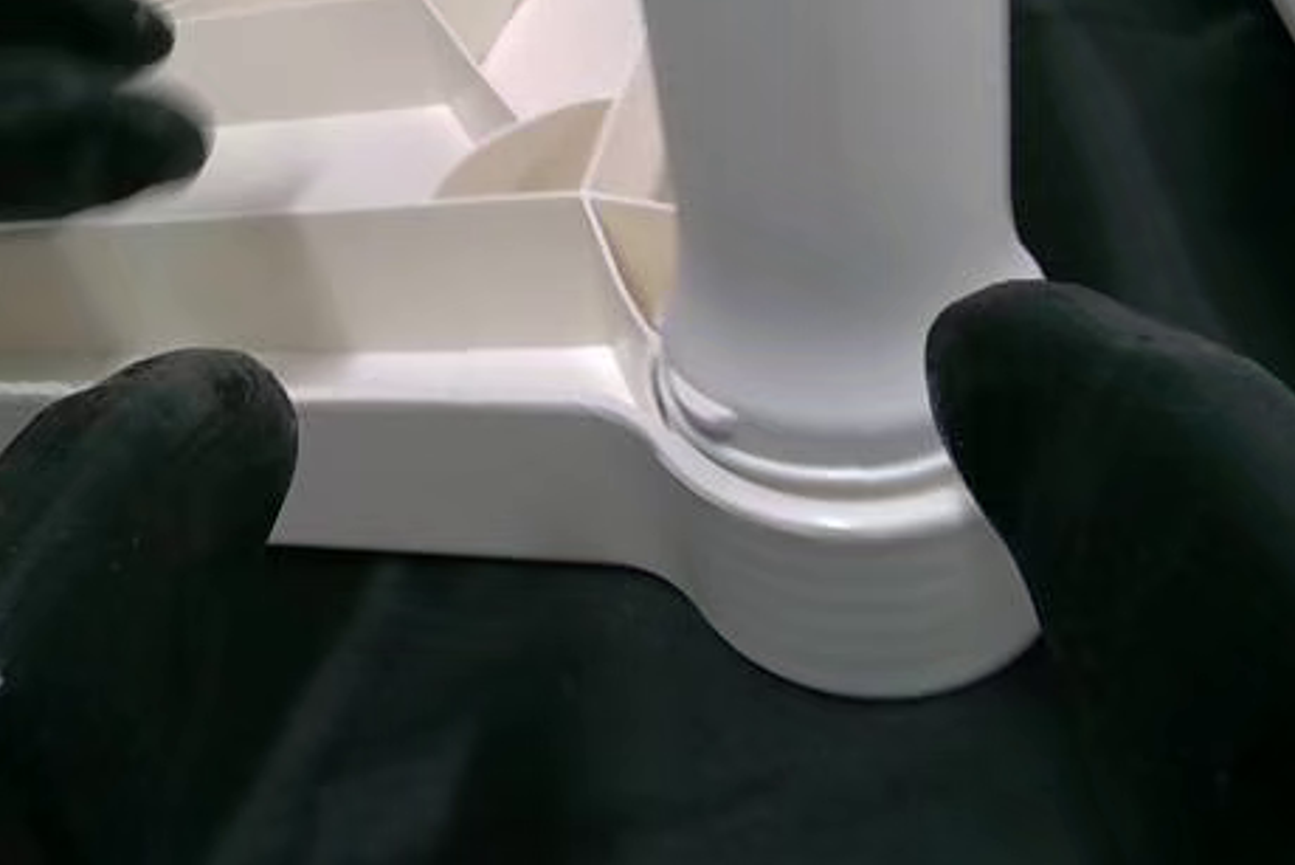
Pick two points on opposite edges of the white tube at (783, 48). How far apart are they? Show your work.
Actual size: about 3.7 cm
Endpoints: (655, 55), (1006, 36)
Size in pixels = sqrt((1006 - 655)^2 + (55 - 36)^2) = 352 px
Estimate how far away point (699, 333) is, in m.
0.143
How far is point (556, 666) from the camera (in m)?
0.162
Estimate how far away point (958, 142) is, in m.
0.119
